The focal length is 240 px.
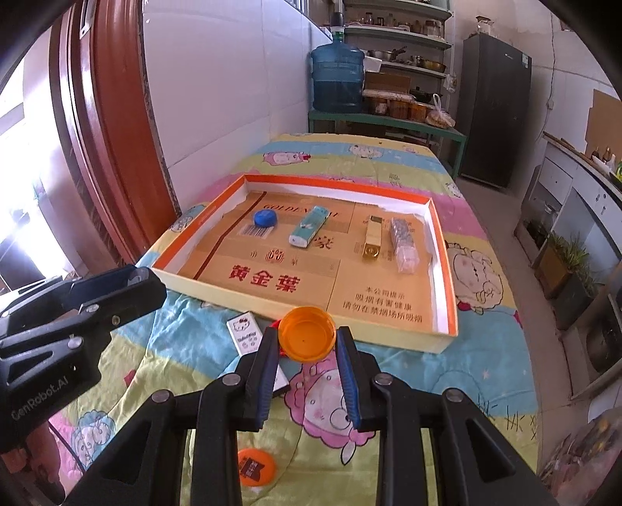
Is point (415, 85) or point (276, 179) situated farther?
point (415, 85)

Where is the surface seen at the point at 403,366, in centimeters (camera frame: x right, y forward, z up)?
(7.8, 17.6, -7.8)

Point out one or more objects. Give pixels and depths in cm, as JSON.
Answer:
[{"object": "orange cap", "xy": [308, 334], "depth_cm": 12.2}]

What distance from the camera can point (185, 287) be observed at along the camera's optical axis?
0.22m

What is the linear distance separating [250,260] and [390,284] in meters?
0.15

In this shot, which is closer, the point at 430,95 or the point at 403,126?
the point at 403,126

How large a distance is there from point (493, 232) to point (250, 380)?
1.66 meters

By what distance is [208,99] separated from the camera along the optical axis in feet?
1.16

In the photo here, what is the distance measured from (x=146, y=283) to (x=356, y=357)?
11.4 cm

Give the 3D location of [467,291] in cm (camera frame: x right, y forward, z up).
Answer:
(18.0, 22.7, -2.2)

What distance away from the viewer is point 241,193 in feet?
1.21

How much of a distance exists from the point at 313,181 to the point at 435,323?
0.26 metres

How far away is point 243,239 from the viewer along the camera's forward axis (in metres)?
0.28

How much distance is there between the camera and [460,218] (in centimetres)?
33.4

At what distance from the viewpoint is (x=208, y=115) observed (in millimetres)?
375

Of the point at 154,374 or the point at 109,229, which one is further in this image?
the point at 109,229

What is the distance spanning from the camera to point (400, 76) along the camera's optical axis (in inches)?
34.06

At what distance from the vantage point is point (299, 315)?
12.5 centimetres
